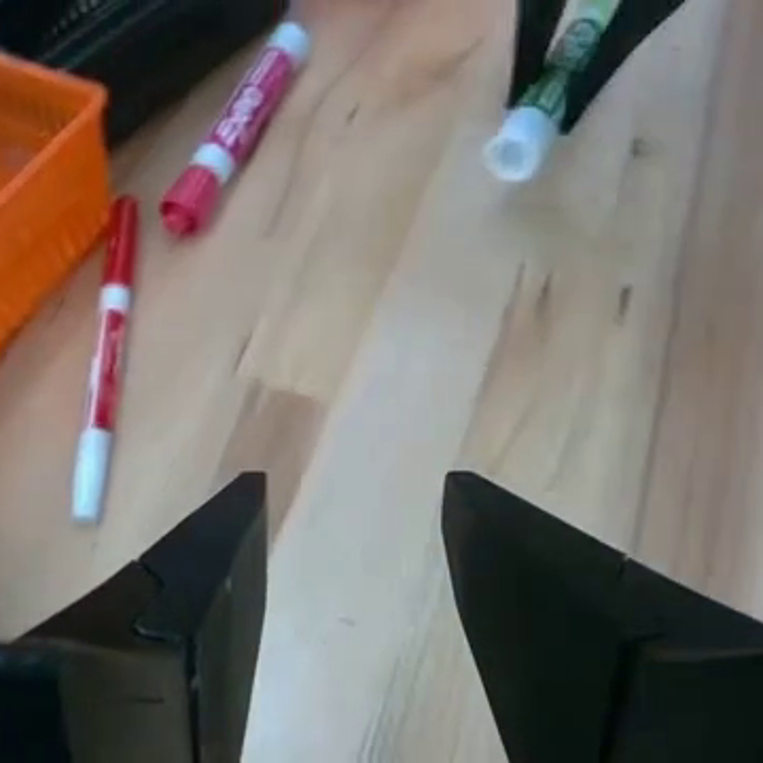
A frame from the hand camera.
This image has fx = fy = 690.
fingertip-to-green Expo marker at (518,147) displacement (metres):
right by 0.062, then up by 0.053, then forward by 0.144
